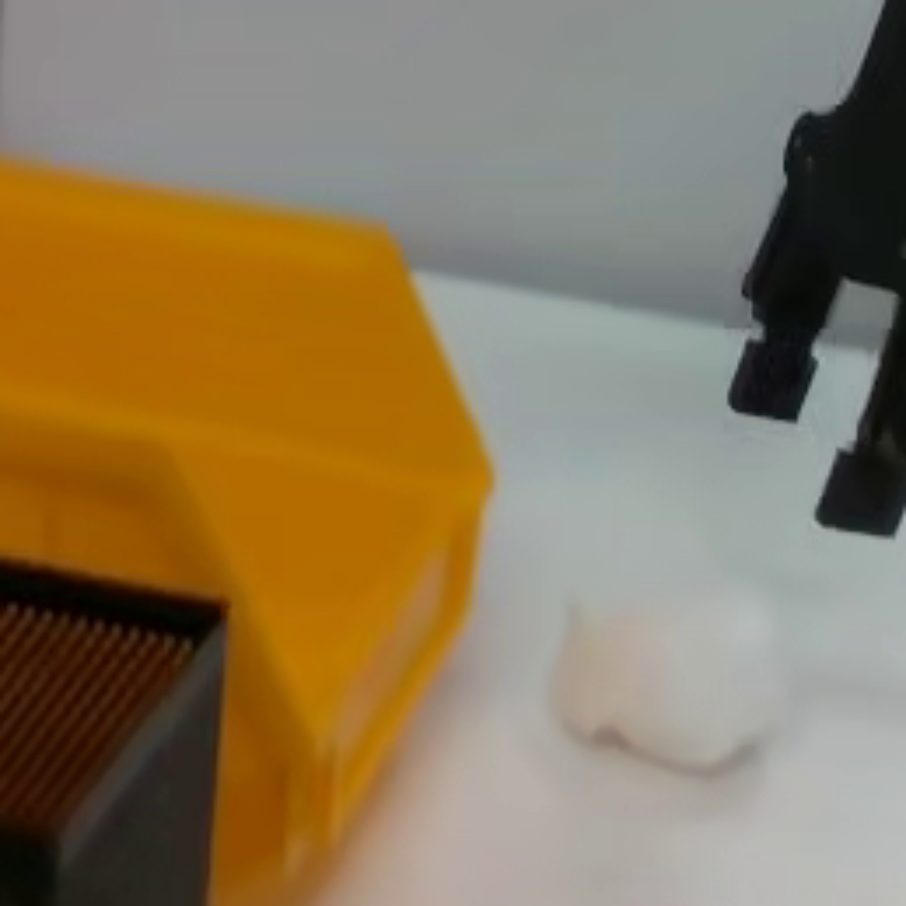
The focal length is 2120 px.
Prompt: Tell me the width of the paper ball @ <673, 676> in the real world. Give it in centimeters. Number only.
Response: 6.0

Prompt: what is distance of the paper ball @ <673, 676> to the camera
Give it in centimeters. Number only.
Response: 52.9

